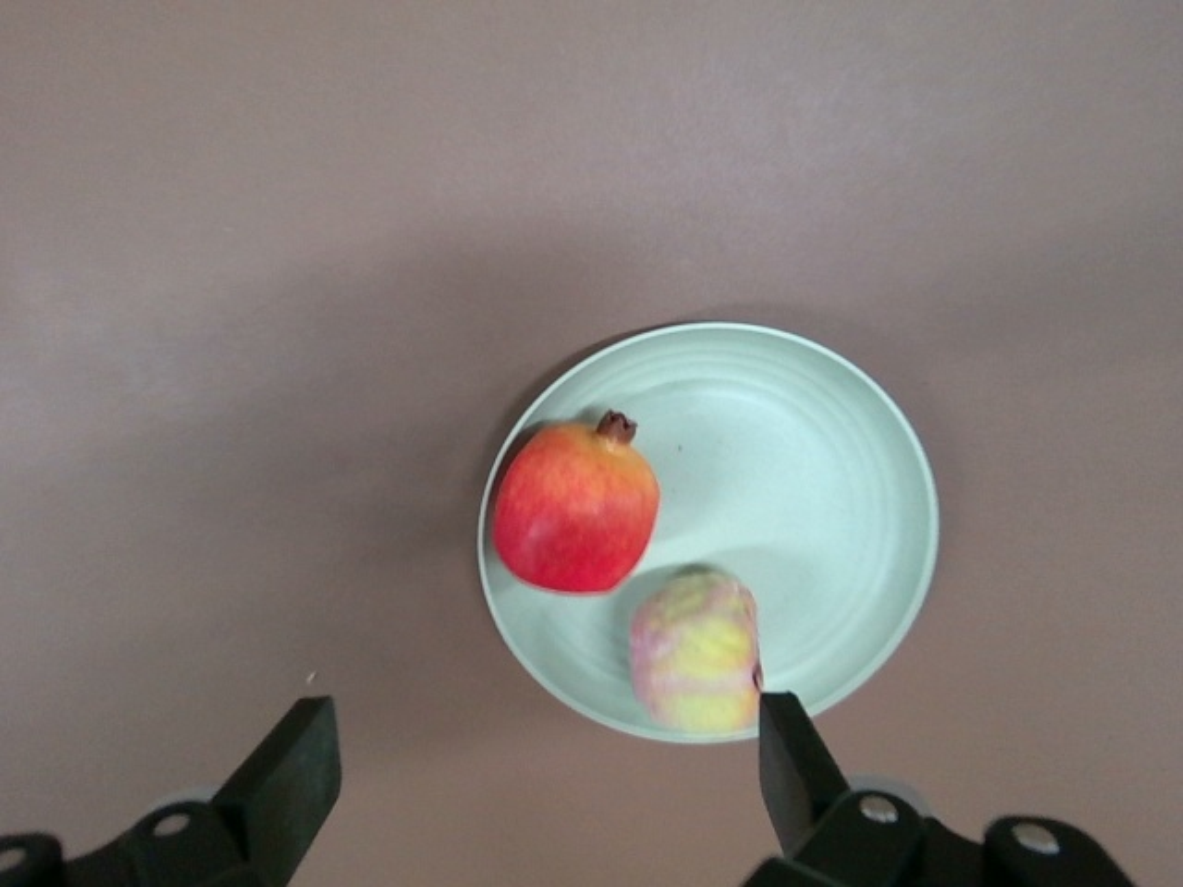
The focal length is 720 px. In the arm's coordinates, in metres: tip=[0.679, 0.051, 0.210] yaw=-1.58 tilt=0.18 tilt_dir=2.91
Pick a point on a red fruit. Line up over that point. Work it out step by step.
Red fruit: pixel (577, 498)
Going straight down, the gripper lands at: (579, 494)
Error right in the image ≈ -0.001 m
Error up in the image ≈ -0.001 m
Image right, in the arm's axes = (cos(yaw), sin(yaw)) = (cos(-1.58), sin(-1.58)) = (-0.009, -1.000)
Image up, in the arm's axes = (-sin(yaw), cos(yaw)) = (1.000, -0.009)
Move = error right · image right + error up · image up = -0.001 · (-0.009, -1.000) + (-0.001) · (1.000, -0.009) = (-0.001, 0.001) m
Target = tip + move = (0.679, 0.051) + (-0.001, 0.001) = (0.678, 0.052) m
Distance to move = √((-0.001)² + 0.001²) = 0.001 m
Lined up already (within 0.02 m)? 0.001 < 0.02, so yes
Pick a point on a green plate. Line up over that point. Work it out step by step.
Green plate: pixel (795, 475)
Going straight down, the gripper lands at: (579, 494)
Error right in the image ≈ 0.105 m
Error up in the image ≈ -0.013 m (as if seen from straight overhead; perspective puts the point's pixel above the landing spot)
Image right, in the arm's axes = (cos(yaw), sin(yaw)) = (cos(-1.58), sin(-1.58)) = (-0.009, -1.000)
Image up, in the arm's axes = (-sin(yaw), cos(yaw)) = (1.000, -0.009)
Move = error right · image right + error up · image up = 0.105 · (-0.009, -1.000) + (-0.013) · (1.000, -0.009) = (-0.014, -0.105) m
Target = tip + move = (0.679, 0.051) + (-0.014, -0.105) = (0.665, -0.054) m
Distance to move = √((-0.014)² + (-0.105)²) = 0.106 m
Lined up already (within 0.02 m)? 0.106 ≥ 0.02, so no
